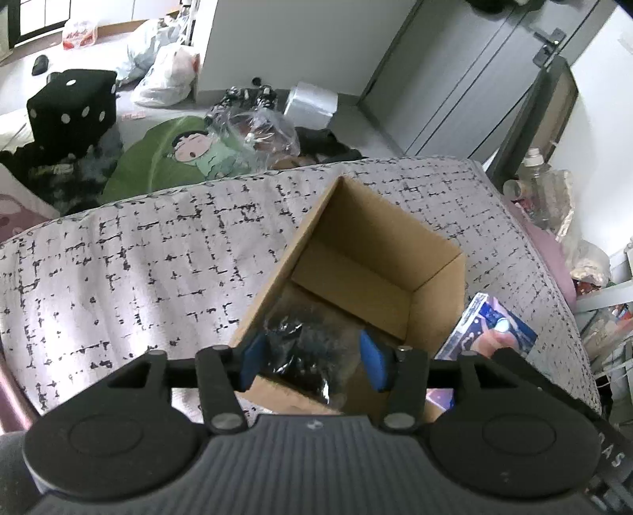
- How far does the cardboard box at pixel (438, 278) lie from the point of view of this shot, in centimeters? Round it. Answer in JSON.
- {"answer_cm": 30}
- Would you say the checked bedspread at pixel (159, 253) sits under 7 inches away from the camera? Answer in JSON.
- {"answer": false}
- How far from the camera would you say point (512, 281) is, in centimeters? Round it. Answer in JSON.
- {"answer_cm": 45}
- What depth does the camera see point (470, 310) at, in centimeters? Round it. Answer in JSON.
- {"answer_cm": 16}
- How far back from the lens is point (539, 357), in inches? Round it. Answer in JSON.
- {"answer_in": 15}
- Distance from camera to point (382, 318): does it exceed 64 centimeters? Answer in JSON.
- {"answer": false}
